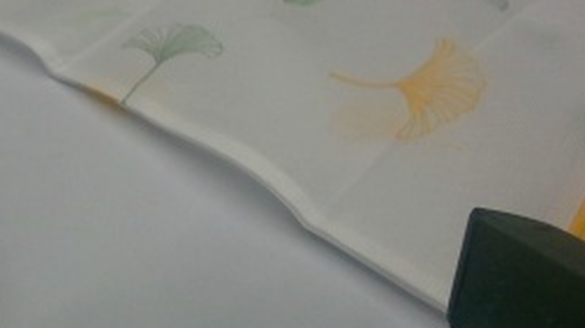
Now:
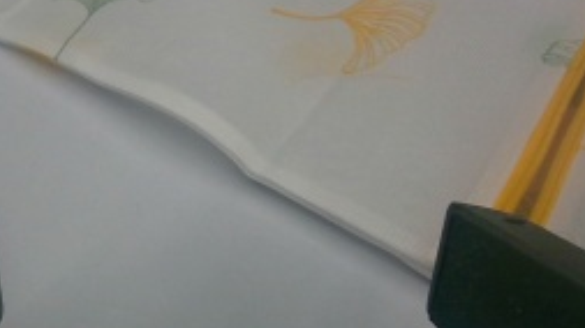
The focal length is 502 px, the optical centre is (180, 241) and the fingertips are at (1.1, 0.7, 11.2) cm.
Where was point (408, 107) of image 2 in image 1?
[460, 176]
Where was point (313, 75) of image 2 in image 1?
[368, 137]
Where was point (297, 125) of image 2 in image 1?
[352, 183]
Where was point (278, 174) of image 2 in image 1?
[334, 227]
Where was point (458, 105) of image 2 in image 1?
[508, 177]
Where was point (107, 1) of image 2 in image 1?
[174, 53]
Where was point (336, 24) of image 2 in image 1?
[391, 92]
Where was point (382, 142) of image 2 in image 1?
[435, 206]
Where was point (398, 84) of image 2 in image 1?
[451, 153]
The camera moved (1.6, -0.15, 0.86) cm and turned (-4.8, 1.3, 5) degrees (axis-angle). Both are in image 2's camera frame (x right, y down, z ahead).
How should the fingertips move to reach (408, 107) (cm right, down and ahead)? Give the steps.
Same point in image 1: (460, 176)
Lens distortion: small
With the camera's turn undone = (460, 176) rotated by (4.8, -1.3, -5) degrees = (441, 110)
Shift in x = 441 - 408 = 33 px
Pixels from centre = 441 - 180 = 261 px
Depth = (focal length * move right - pixels from centre * move ahead) / shift = (502 * 1.6 - 261 * 0.86) / 33 = (803.2 - 224.46) / 33 = 578.74 / 33 = 17.5 cm
Right of the camera = (x - centre x) * depth / focal length = (408 - 180) * 17.5 / 502 = 7.9 cm
Down from the camera = (y - centre y) * depth / focal length = (107 - 241) * 17.5 / 502 = -4.7 cm
From the fingertips = (right, down, depth) - fingertips = (7.9, -4.7, 17.5) - (1.1, 0.7, 11.2) = (6.8, -5.4, 6.3) cm
If I closed now, would that point be between the fingertips? no
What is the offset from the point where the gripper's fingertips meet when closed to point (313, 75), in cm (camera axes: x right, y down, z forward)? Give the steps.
Same point in image 1: (368, 137)
Lens distortion: small
With the camera's turn undone = (368, 137) rotated by (4.8, -1.3, -5) degrees = (347, 77)
Shift in x = 347 - 313 = 34 px
Pixels from centre = 347 - 180 = 167 px
Depth = (focal length * move right - pixels from centre * move ahead) / shift = (502 * 1.6 - 167 * 0.86) / 34 = (803.2 - 143.62) / 34 = 659.58 / 34 = 19.4 cm
Right of the camera = (x - centre x) * depth / focal length = (313 - 180) * 19.4 / 502 = 5.1 cm
Down from the camera = (y - centre y) * depth / focal length = (75 - 241) * 19.4 / 502 = -6.4 cm
From the fingertips = (right, down, depth) - fingertips = (5.1, -6.4, 19.4) - (1.1, 0.7, 11.2) = (4.0, -7.1, 8.2) cm
If I closed now, would that point be between the fingertips? no
